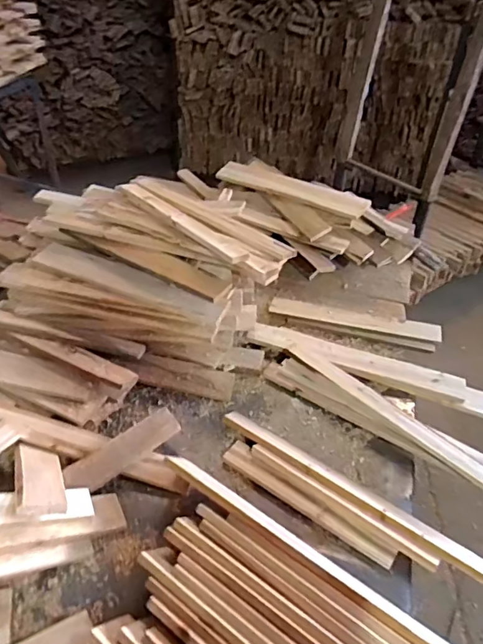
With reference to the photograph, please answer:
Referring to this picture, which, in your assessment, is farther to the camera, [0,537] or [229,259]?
[229,259]

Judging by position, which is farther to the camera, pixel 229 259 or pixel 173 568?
pixel 229 259

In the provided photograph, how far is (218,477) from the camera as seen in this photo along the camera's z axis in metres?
0.888

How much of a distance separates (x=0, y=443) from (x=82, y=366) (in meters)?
0.197

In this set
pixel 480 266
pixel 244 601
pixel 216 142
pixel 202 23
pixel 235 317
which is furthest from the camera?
pixel 216 142

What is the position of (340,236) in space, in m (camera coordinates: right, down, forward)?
(0.264, -0.227, 1.303)

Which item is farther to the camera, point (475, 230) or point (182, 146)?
point (182, 146)

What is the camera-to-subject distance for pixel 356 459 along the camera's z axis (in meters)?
0.911

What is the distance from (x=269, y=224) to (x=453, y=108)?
77.7 cm

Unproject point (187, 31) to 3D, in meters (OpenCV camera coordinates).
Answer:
(-0.269, -1.450, 2.434)

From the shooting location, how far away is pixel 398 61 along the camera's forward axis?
234.7 cm

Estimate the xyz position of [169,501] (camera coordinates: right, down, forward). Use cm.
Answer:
(-12.4, 31.0, 84.1)

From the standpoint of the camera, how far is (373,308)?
124.4 centimetres

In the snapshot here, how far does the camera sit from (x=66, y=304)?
105.0 centimetres

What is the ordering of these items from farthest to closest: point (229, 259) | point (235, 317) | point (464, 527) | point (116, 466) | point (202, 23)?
1. point (202, 23)
2. point (464, 527)
3. point (235, 317)
4. point (229, 259)
5. point (116, 466)

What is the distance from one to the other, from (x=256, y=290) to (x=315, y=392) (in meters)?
0.364

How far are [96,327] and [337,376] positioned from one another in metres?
0.518

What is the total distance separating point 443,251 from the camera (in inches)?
83.43

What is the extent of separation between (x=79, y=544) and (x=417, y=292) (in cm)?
165.4

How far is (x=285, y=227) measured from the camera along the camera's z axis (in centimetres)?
132.6

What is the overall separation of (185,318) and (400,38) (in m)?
2.044

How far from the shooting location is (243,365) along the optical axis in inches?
42.42

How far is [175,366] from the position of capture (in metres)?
1.051
